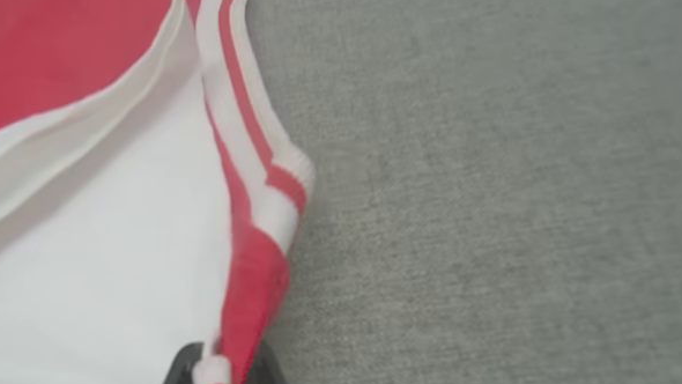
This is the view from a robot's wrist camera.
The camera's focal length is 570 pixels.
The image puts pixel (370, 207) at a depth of 0.125 m.
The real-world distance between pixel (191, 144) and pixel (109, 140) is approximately 0.021 m.
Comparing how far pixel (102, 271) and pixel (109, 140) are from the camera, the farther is pixel (109, 140).
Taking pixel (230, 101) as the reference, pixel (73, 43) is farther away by 0.035 m.
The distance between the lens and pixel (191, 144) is 0.140 m.
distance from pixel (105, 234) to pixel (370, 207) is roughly 0.059 m
